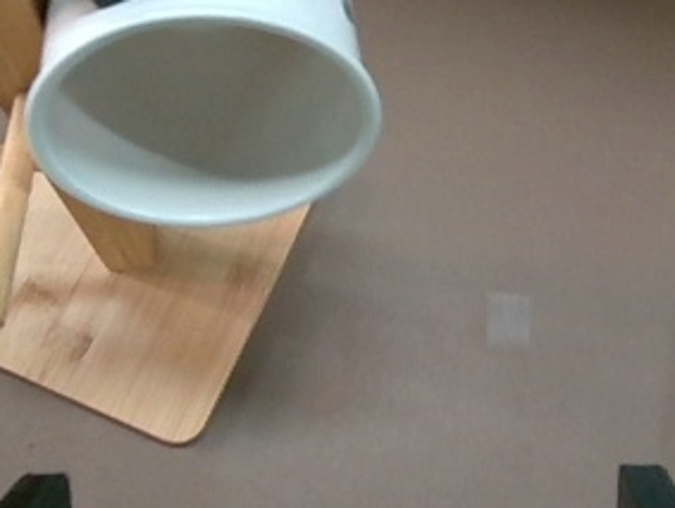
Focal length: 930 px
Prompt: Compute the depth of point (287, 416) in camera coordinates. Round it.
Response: Approximately 49cm

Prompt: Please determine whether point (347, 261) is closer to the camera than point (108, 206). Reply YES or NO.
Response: NO

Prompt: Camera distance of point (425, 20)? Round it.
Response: Approximately 56cm

